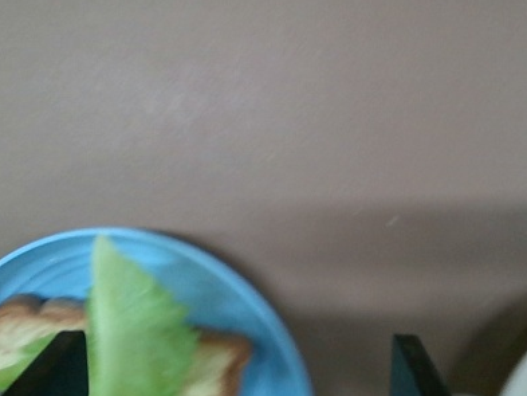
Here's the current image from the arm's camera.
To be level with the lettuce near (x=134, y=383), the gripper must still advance 61 mm.
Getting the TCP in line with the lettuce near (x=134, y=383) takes 52 mm left and 47 mm down.
